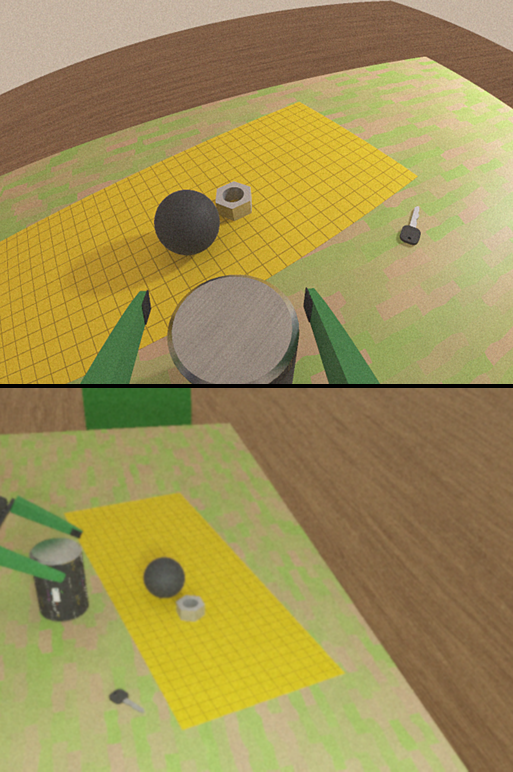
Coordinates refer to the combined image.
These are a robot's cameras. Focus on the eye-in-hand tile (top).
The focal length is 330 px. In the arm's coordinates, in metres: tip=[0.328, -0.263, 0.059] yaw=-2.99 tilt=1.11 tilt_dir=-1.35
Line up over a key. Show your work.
Key: pixel (411, 229)
Going straight down, the gripper lands at: (242, 349)
Gap right in the picture ≈ 0.189 m
Gap up in the picture ≈ 0.105 m
Picture right, in the arm's axes = (cos(yaw), sin(yaw)) = (cos(-2.99), sin(-2.99)) = (-0.989, -0.151)
Picture up, in the arm's axes = (-sin(yaw), cos(yaw)) = (0.151, -0.989)
Move = gap right * picture right + gap up * picture up = 0.189 * (-0.989, -0.151) + 0.105 * (0.151, -0.989) = (-0.171, -0.132) m
Target = tip + move = (0.328, -0.263) + (-0.171, -0.132) = (0.157, -0.395) m
Distance to move = sqrt((-0.171)^2 + (-0.132)^2) = 0.216 m
Lined up before moving (within 0.02 m)? 0.216 >= 0.02, so no
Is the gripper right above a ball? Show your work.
Ball: pixel (187, 222)
Going straight down, the gripper lands at: (242, 349)
Gap right in the picture ≈ -0.042 m
Gap up in the picture ≈ 0.103 m
Picture right, in the arm's axes = (cos(yaw), sin(yaw)) = (cos(-2.99), sin(-2.99)) = (-0.989, -0.151)
Picture up, in the arm's axes = (-sin(yaw), cos(yaw)) = (0.151, -0.989)
Move = gap right * picture right + gap up * picture up = -0.042 * (-0.989, -0.151) + 0.103 * (0.151, -0.989) = (0.057, -0.096) m
Target = tip + move = (0.328, -0.263) + (0.057, -0.096) = (0.385, -0.359) m
Distance to move = sqrt(0.057^2 + (-0.096)^2) = 0.112 m
Lined up (within 0.02 m)? 0.112 >= 0.02, so no
